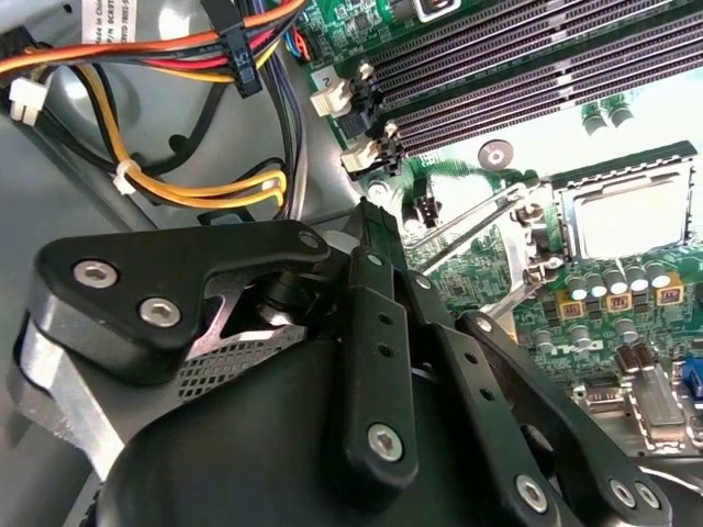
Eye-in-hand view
- What's the z-distance of the spot at pixel 112,45 from the camera?
- 10 cm.
- What's the distance from my viewpoint to the spot at pixel 135,155?
- The camera is 18 cm from the spot at pixel 135,155.
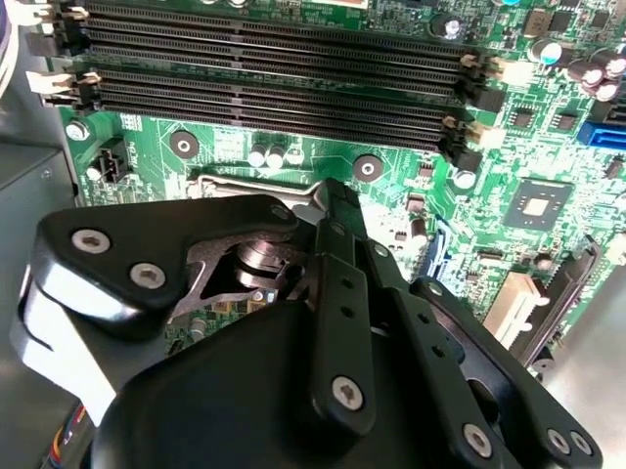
- What's the z-distance of the spot at pixel 375,265 from the camera?
- 12 cm.
- What's the distance from my viewpoint to the spot at pixel 287,329?
- The camera is 8 cm from the spot at pixel 287,329.
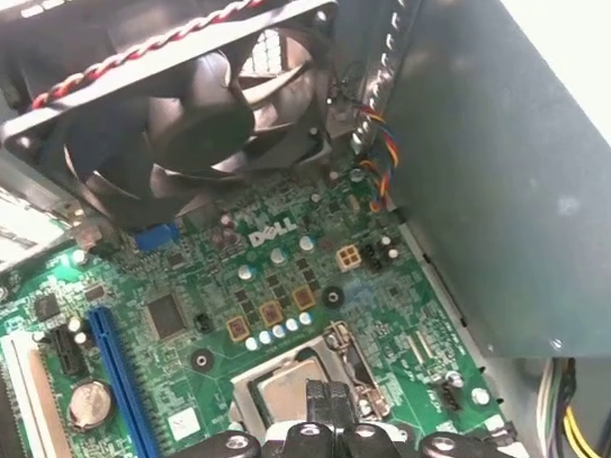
- What's the z-distance of the spot at pixel 51,310 from the camera?
- 23 cm.
- What's the distance from my viewpoint to the spot at pixel 460,84?
- The camera is 15 cm from the spot at pixel 460,84.
